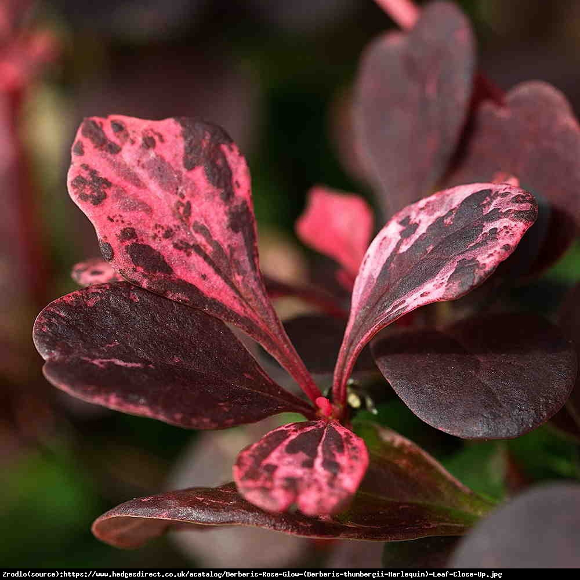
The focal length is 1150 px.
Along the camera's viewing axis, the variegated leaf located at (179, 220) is 8 cm out.
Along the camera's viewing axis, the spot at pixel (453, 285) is 8 cm out.
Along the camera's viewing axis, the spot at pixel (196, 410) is 7 cm out.
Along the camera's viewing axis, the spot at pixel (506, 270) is 10 cm out.
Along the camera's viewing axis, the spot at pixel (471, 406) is 8 cm out.
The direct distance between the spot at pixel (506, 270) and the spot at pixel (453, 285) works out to 2 cm.
